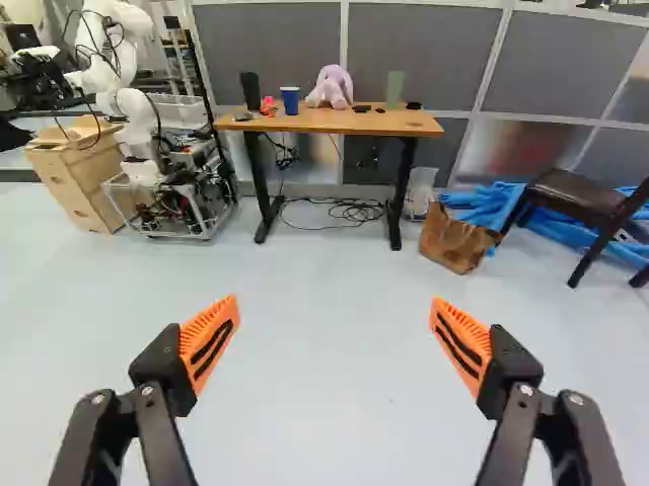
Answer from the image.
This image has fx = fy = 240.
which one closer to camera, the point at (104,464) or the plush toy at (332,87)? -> point at (104,464)
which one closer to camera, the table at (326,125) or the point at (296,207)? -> table at (326,125)
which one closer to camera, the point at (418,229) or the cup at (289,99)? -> cup at (289,99)
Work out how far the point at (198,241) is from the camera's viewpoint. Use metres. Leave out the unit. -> 1.538
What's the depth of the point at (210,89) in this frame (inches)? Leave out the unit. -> 61.3
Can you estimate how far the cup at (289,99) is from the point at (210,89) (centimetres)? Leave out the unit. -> 79.1
